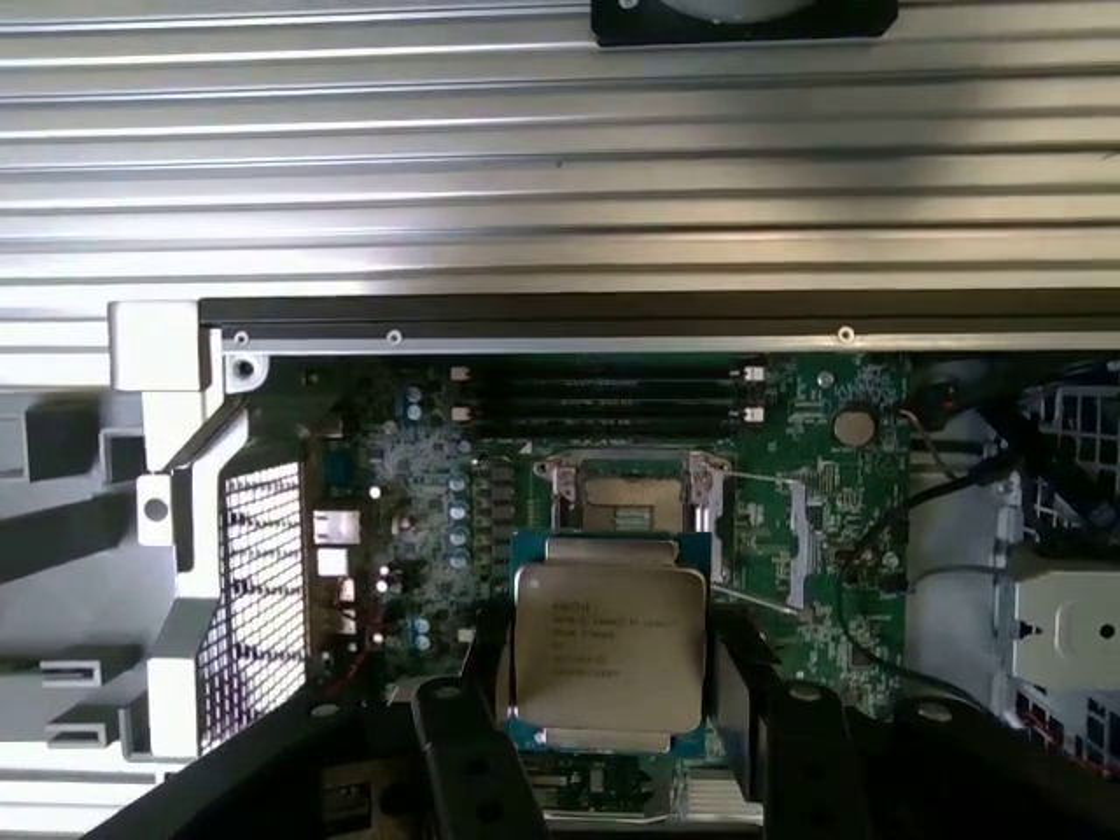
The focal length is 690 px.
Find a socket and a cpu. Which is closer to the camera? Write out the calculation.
Socket: pixel (629, 504), depth ≈ 36.4 cm
Cpu: pixel (608, 650), depth ≈ 14.1 cm
Compare the depths: 14.1 < 36.4
Closer: cpu
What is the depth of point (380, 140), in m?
0.387
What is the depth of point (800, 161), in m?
0.375
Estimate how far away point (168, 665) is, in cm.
22.6
